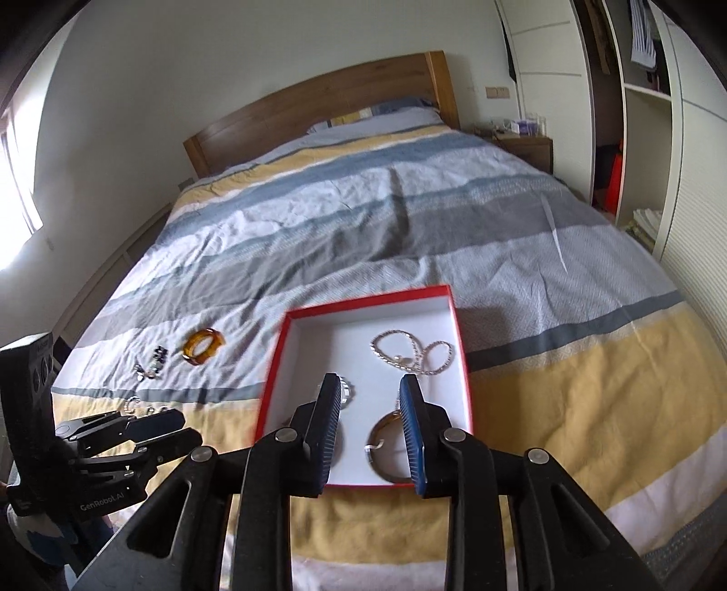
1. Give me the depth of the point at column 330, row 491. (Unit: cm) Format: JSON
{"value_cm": 21.8}
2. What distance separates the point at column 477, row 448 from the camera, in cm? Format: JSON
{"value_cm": 7.0}
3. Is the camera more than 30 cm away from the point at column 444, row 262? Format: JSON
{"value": true}
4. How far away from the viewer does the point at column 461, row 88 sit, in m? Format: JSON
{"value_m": 1.320}
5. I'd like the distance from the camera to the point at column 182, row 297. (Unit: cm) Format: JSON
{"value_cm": 56.0}
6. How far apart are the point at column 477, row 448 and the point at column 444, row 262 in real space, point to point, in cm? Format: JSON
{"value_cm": 34.7}
